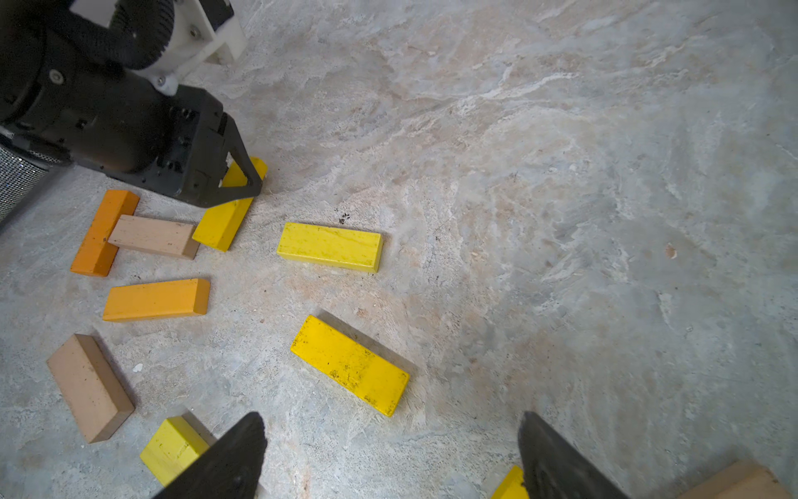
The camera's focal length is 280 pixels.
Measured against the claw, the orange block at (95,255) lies left.
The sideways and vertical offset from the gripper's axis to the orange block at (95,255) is 11.7 inches left and 1.2 inches down.
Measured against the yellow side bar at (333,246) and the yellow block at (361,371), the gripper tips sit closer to the yellow block.
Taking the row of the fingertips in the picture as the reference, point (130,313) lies above it.
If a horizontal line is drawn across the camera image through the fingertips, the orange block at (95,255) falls above it.
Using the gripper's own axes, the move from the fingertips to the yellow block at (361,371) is 0.8 inches left, 2.8 inches down and 3.5 inches forward.
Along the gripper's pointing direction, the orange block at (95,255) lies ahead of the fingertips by 7.5 inches.
